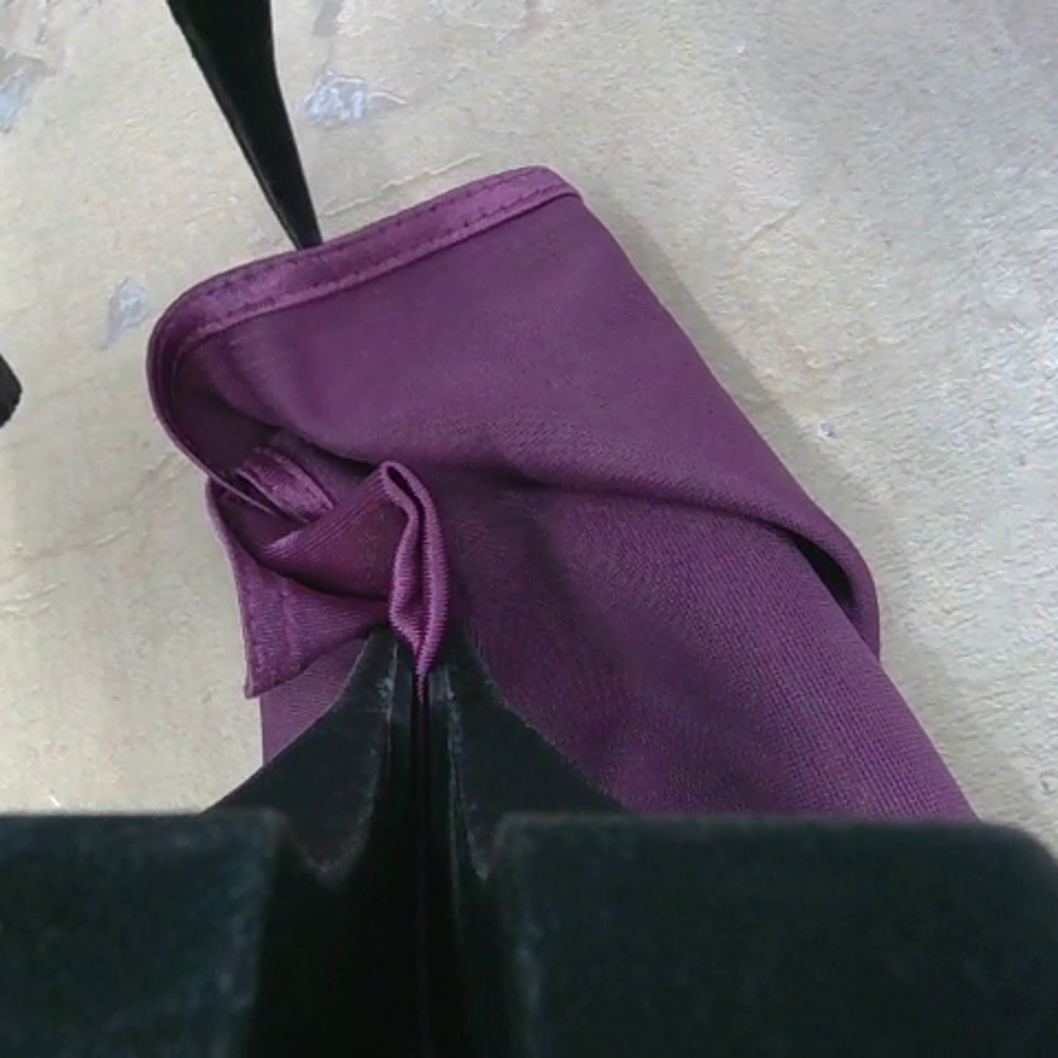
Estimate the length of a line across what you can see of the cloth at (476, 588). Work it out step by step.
Actual span: about 8.9 cm
Edges: (250, 671), (789, 475)
Span in the image = sqrt((789 - 250)^2 + (671 - 475)^2) = 574 px
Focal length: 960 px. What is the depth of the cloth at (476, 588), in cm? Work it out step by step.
Distance = focal length * actual span / span in the image = 960 * 8.9 / 574 = 14.9 cm
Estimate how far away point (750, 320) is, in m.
0.147
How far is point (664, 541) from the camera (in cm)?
13.4
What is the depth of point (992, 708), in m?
0.117
